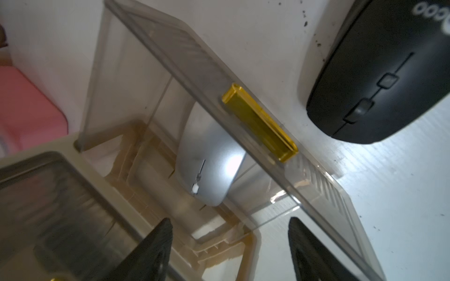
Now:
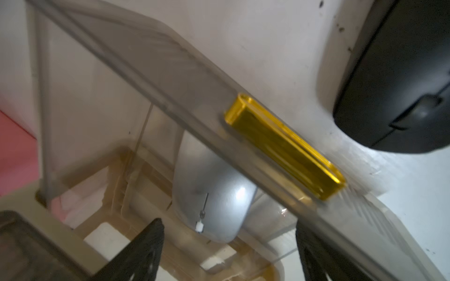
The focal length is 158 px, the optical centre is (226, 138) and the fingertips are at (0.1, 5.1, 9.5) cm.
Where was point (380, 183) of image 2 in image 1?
[340, 168]
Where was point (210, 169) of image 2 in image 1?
[208, 140]
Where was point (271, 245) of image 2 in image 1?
[252, 217]
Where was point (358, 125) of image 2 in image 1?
[323, 118]
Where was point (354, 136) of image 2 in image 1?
[321, 127]
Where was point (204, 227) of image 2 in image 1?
[199, 189]
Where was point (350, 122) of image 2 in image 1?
[318, 115]
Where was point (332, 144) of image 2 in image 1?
[308, 134]
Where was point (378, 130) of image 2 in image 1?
[336, 122]
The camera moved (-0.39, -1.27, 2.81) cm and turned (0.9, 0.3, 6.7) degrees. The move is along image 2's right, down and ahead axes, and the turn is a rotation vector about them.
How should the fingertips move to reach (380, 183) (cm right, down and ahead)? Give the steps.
Match in image 1: (340, 168)
Lens distortion: small
Corrected for the turn = (340, 168) rotated by (-0.9, -0.3, -6.7) degrees = (342, 157)
Parallax in x = 342 - 380 = -38 px
Pixels from centre = 342 - 226 = 116 px
Depth = (focal length * move right - pixels from centre * move ahead) / parallax = (158 * (-0.39) - 116 * 2.81) / (-38) = (-61.62 - 325.96) / (-38) = -387.58 / (-38) = 10.2 cm
Right of the camera ≈ 9.9 cm
Down from the camera ≈ 2.7 cm
From the fingertips = (right, down, depth) - fingertips = (9.9, 2.7, 10.2) - (0.1, 5.1, 9.5) = (9.8, -2.4, 0.7) cm
Would the fingertips close on that exact spot? no
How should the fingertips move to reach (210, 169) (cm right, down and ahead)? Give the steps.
Match in image 1: (208, 140)
Lens distortion: small, but non-square pixels can throw off triangulation
Depth ≈ 10.7 cm
Right of the camera = (x - centre x) * depth / focal length = (210 - 226) * 10.7 / 158 = -1.1 cm
Down from the camera = (y - centre y) * depth / focal length = (169 - 138) * 10.7 / 158 = 2.1 cm
From the fingertips = (right, down, depth) - fingertips = (-1.1, 2.1, 10.7) - (0.1, 5.1, 9.5) = (-1.2, -3.0, 1.2) cm
Would the fingertips close on that exact spot? no
